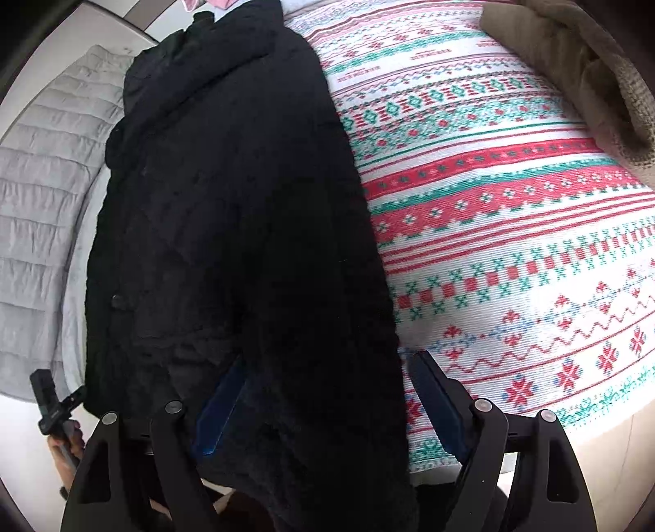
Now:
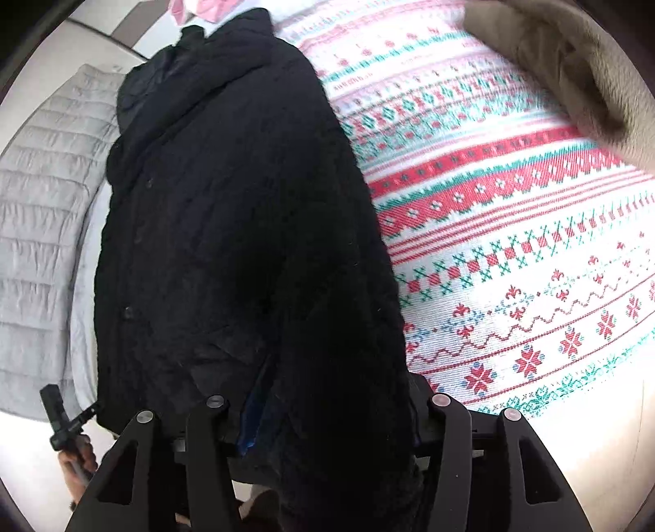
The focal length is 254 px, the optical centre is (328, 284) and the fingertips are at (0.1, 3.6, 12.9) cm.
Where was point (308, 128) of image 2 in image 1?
[301, 122]
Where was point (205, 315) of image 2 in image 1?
[183, 314]
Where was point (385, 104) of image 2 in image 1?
[390, 99]
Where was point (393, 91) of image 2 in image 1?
[400, 86]
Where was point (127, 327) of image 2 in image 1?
[114, 316]
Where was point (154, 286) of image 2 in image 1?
[140, 279]
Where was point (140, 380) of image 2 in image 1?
[123, 373]
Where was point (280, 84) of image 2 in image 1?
[280, 74]
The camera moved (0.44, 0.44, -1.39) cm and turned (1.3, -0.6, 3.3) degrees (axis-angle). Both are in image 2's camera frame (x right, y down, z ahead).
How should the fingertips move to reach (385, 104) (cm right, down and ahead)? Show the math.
Same point in image 1: (390, 99)
Lens distortion: too large to triangulate
Estimated depth ≈ 15.2 cm
Right of the camera ≈ 4.3 cm
Down from the camera ≈ -13.6 cm
From the fingertips = (right, down, depth) − fingertips = (4.3, -13.6, 15.2) − (0.1, 3.6, 12.9) = (4.2, -17.2, 2.3) cm
Would closing now pinch that exact spot? no
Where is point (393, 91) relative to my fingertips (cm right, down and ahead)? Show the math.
Same point in image 1: (400, 86)
Lens distortion: too large to triangulate
Estimated depth ≈ 15.1 cm
Right of the camera ≈ 5.1 cm
Down from the camera ≈ -15.2 cm
From the fingertips = (right, down, depth) − fingertips = (5.1, -15.2, 15.1) − (0.1, 3.6, 12.9) = (5.0, -18.8, 2.2) cm
Would closing now pinch that exact spot? no
